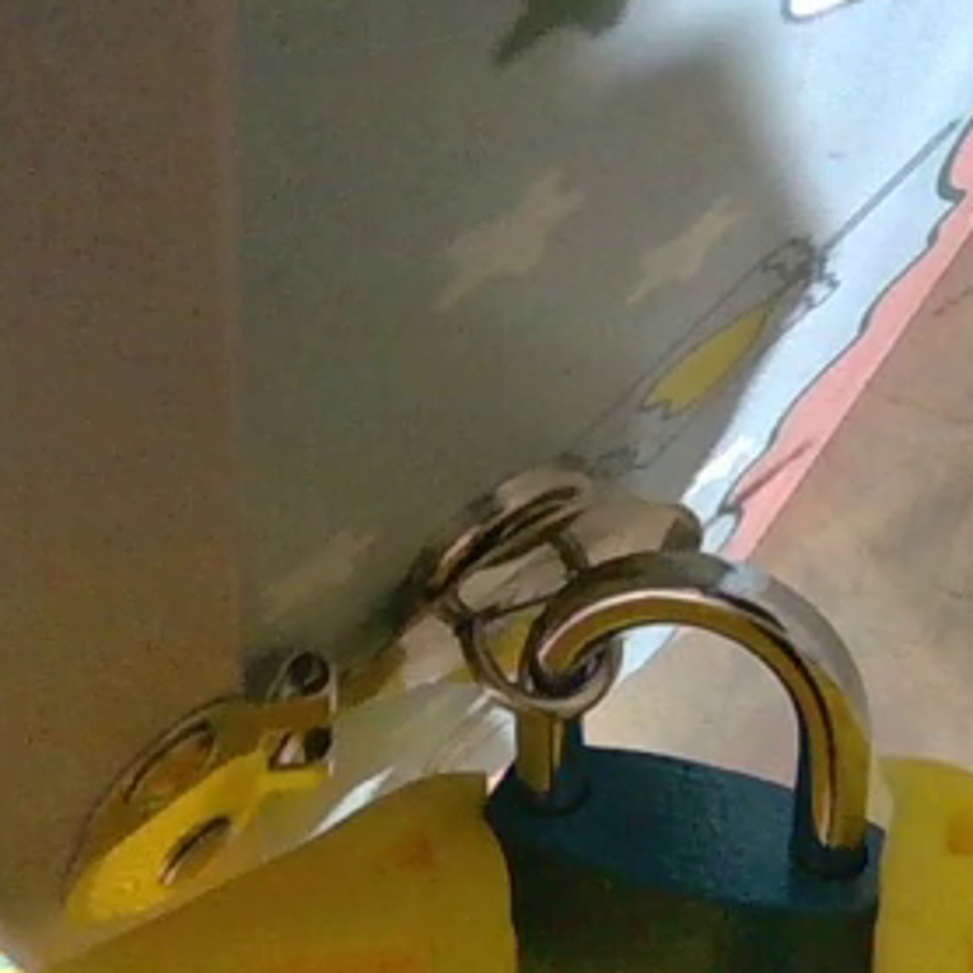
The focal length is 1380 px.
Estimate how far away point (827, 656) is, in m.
0.078
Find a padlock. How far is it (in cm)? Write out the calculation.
Pixel: (694, 908)
Edges: (510, 866), (881, 853)
Span in pixels = √((881 − 510)² + (866 − 853)²) = 371 px
Physical span ≈ 2.2 cm
Distance from the camera = focal length × physical span / span in pixels = 1380 × 2.2 / 371 = 8.2 cm
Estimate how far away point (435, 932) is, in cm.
7.1
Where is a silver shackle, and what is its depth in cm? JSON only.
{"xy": [694, 593], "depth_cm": 7.7}
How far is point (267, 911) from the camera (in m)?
0.073
